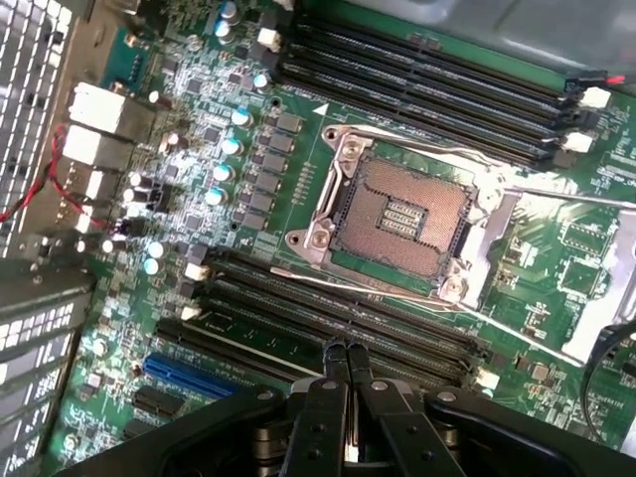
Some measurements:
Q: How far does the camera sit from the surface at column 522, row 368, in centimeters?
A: 19.6 cm
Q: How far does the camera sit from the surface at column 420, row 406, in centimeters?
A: 9.9 cm
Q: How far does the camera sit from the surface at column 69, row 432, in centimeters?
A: 22.2 cm
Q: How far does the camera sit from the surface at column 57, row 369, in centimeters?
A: 20.9 cm
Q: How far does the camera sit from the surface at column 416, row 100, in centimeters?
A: 18.9 cm
